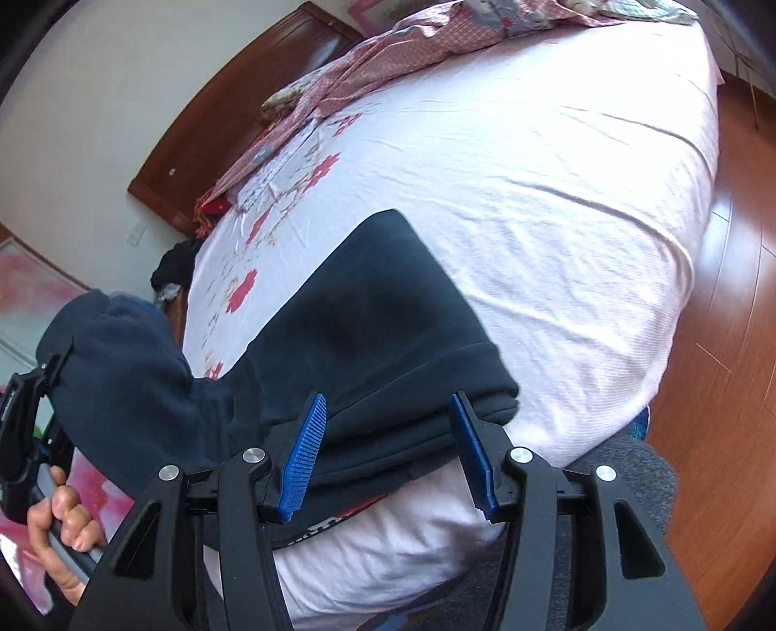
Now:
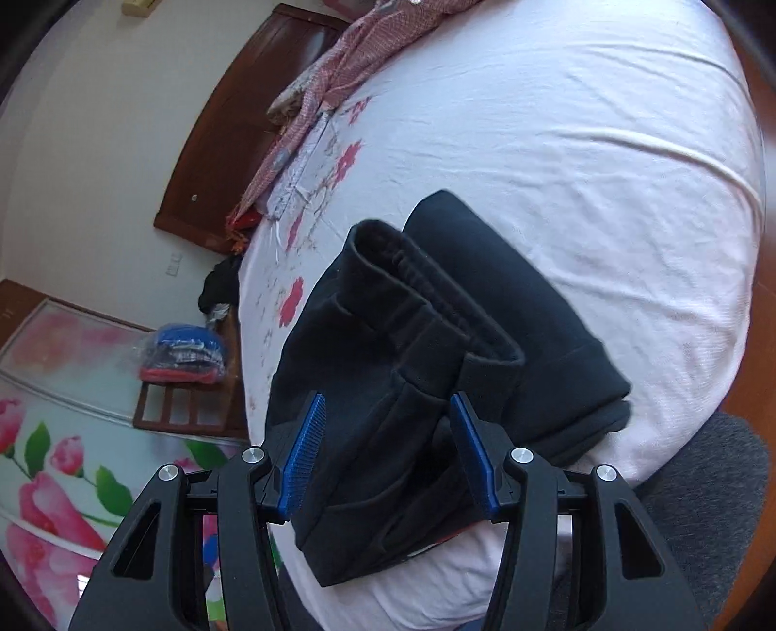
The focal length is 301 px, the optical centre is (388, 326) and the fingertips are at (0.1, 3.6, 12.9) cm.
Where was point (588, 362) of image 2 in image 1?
[480, 359]
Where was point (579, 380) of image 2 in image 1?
[469, 372]
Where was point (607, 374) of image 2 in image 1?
[497, 372]
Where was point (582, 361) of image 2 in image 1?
[475, 357]
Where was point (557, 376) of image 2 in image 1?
[450, 367]
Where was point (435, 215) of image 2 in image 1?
[381, 229]
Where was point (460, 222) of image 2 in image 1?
[401, 238]
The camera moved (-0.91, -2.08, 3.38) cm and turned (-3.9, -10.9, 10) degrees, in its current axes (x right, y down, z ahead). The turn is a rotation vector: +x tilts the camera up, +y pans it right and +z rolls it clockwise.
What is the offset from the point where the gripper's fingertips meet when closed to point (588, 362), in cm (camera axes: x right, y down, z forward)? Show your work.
Same point in image 1: (480, 359)
Lens distortion: too large to triangulate
Depth by eye ~ 11.7 cm
Right of the camera ~ 9.3 cm
Down from the camera ~ 1.7 cm
Offset = (right, down, depth) - fingertips = (9.3, 1.7, 11.7) - (0.1, 3.6, 12.9) = (9.2, -1.9, -1.2) cm
Between the fingers? no
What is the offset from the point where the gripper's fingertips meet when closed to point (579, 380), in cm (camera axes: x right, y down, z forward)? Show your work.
Same point in image 1: (469, 372)
Lens distortion: too large to triangulate
Depth by eye ~ 11.6 cm
Right of the camera ~ 8.7 cm
Down from the camera ~ 2.5 cm
Offset = (right, down, depth) - fingertips = (8.7, 2.5, 11.6) - (0.1, 3.6, 12.9) = (8.6, -1.1, -1.3) cm
Between the fingers? no
